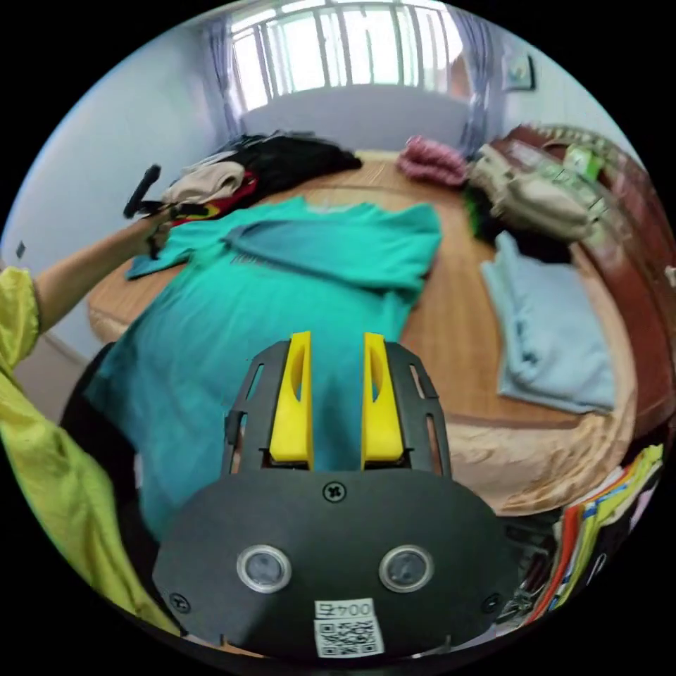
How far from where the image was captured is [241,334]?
1.276ft

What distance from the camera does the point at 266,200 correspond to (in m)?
0.775

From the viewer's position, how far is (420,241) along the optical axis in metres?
0.432

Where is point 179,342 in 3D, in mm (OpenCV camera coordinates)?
(-393, 3, 394)

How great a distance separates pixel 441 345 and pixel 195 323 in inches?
22.57

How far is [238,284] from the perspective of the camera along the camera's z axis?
1.571 ft

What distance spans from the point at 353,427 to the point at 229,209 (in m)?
1.053

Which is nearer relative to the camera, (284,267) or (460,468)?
(460,468)

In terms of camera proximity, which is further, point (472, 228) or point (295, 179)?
point (295, 179)

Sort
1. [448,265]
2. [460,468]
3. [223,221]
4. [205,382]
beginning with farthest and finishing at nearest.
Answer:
[223,221] → [448,265] → [205,382] → [460,468]

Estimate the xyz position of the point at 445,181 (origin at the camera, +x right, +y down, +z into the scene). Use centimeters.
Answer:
(58.6, -86.2, 74.4)

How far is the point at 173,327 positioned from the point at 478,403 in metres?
0.729

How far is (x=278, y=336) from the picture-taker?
0.378 meters

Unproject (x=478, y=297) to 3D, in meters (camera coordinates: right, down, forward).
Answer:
(0.358, -0.111, 0.411)

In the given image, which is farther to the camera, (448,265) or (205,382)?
(448,265)

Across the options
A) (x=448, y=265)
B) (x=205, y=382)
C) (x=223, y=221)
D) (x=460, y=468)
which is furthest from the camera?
(x=223, y=221)

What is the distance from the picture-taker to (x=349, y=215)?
1.953ft

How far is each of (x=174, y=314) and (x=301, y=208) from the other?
59.7cm

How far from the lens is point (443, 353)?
34.5 centimetres

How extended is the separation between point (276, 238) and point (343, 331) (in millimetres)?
413

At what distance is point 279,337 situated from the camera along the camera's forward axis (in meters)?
0.375

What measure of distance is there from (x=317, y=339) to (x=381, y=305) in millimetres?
148

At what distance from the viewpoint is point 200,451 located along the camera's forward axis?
0.873 ft
